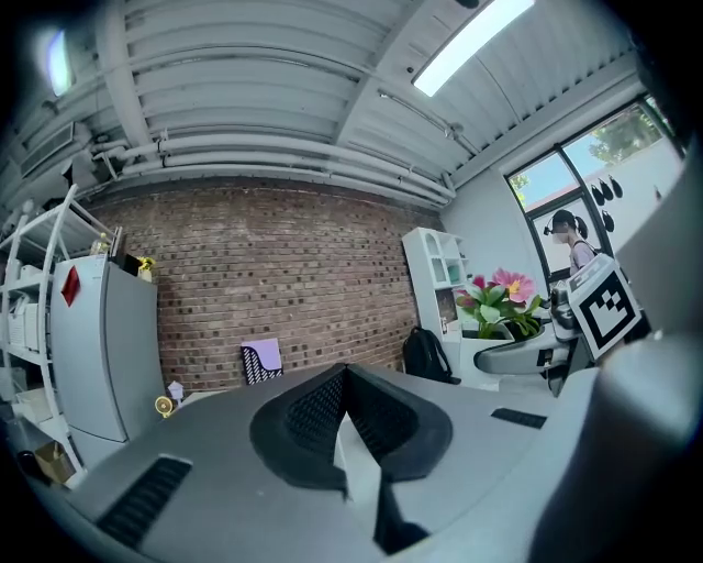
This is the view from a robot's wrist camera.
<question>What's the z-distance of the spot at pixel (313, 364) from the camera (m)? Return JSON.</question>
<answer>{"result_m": 1.18}</answer>
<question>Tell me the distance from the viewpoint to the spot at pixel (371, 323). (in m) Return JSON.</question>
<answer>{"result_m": 1.50}</answer>
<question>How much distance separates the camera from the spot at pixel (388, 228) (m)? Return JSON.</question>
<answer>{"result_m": 1.93}</answer>
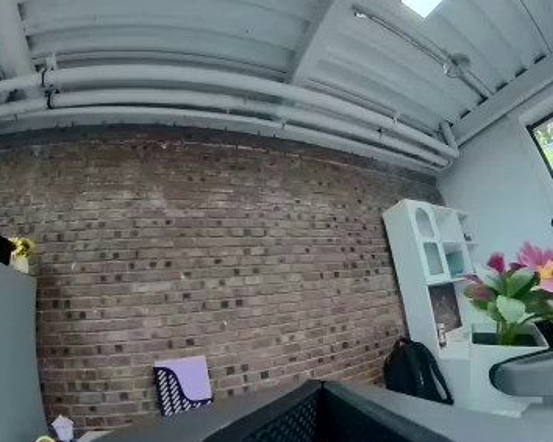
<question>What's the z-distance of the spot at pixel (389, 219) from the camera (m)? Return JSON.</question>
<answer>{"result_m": 1.79}</answer>
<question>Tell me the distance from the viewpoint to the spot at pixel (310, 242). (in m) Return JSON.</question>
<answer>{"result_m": 1.58}</answer>
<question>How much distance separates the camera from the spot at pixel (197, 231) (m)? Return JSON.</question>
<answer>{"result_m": 1.38}</answer>
